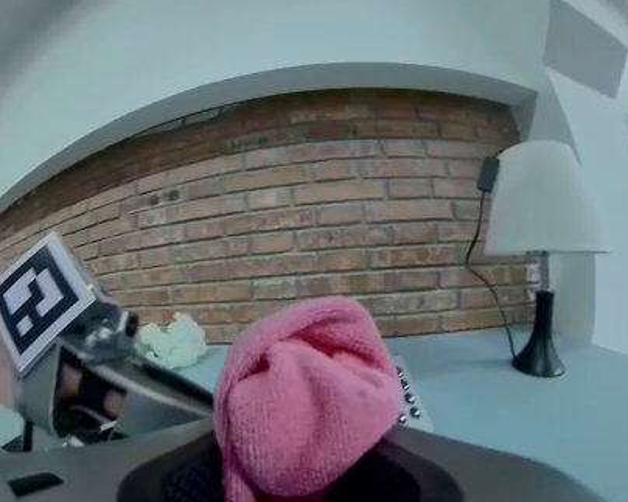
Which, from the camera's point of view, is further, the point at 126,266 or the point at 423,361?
the point at 126,266

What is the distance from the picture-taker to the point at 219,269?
0.580m

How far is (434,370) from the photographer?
35.0 centimetres

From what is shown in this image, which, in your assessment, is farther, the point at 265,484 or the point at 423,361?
the point at 423,361

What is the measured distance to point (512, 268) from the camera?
0.555 m

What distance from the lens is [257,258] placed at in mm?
580

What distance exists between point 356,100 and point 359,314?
69.5 cm

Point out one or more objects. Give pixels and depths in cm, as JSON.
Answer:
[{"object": "bunched pink cloth", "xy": [302, 397], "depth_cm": 6.2}]

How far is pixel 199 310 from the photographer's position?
0.572 metres

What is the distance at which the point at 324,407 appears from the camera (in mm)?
60

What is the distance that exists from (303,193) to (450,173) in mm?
395

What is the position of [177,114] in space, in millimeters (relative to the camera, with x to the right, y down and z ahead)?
(-369, -398, 566)

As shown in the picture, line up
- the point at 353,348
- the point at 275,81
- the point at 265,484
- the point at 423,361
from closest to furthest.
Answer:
the point at 265,484 → the point at 353,348 → the point at 423,361 → the point at 275,81

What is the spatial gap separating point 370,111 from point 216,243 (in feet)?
1.793

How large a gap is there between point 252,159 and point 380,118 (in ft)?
1.175

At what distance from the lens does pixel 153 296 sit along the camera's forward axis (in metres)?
0.580

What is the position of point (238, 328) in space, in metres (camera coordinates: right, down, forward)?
(-0.196, 0.199, 0.564)

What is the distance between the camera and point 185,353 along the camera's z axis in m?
0.408
